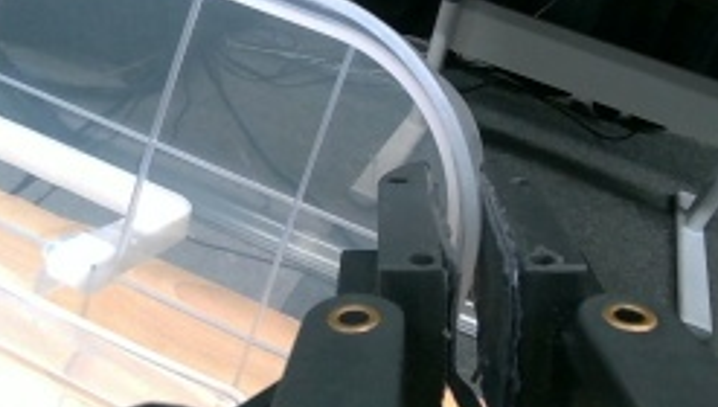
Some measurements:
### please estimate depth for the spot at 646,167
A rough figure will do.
Roughly 6 feet.

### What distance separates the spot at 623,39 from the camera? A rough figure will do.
Roughly 6 feet.

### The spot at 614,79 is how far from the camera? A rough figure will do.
Roughly 5 feet.

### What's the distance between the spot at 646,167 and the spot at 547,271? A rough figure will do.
Roughly 6 feet.

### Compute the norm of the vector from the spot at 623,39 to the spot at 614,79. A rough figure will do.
Roughly 1 foot.

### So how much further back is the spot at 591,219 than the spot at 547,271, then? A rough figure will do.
Roughly 5 feet.

